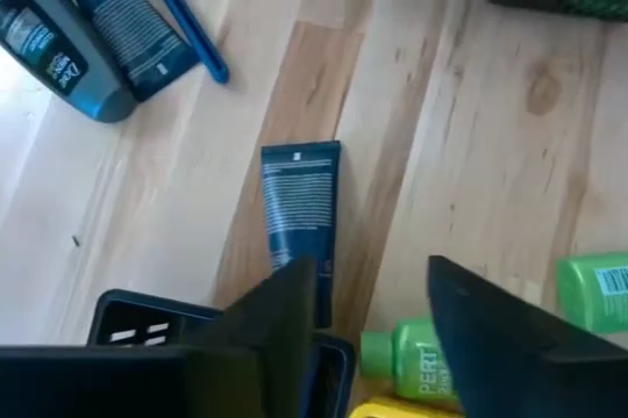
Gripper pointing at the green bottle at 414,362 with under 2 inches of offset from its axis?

nope

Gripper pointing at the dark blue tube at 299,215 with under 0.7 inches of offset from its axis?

nope

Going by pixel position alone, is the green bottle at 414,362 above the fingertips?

Nope.

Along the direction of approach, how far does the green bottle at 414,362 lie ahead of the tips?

That'd be 4.7 centimetres.

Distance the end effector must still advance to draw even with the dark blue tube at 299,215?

About 8.7 centimetres, forward only.

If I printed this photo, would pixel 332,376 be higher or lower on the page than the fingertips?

Pixel 332,376 is lower in the photo.

